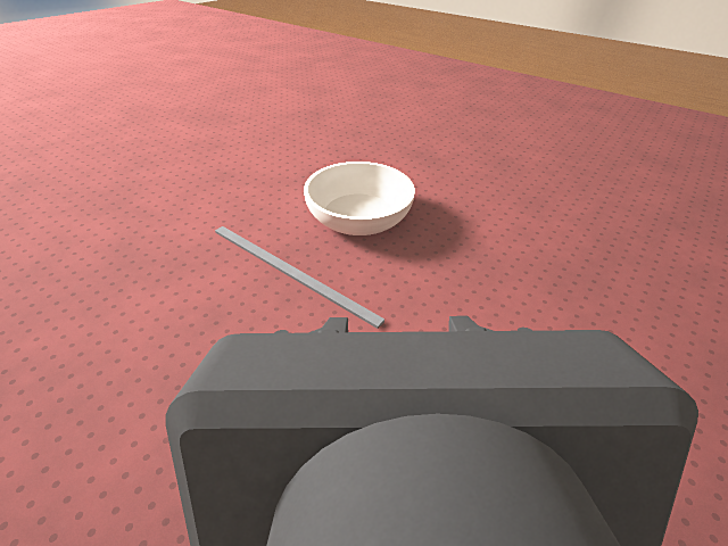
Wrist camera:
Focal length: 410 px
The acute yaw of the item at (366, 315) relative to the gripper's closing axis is 37°.
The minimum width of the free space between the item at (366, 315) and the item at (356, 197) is 57 mm.
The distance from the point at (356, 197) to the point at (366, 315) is 182 mm.
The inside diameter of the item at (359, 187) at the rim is 107 mm.
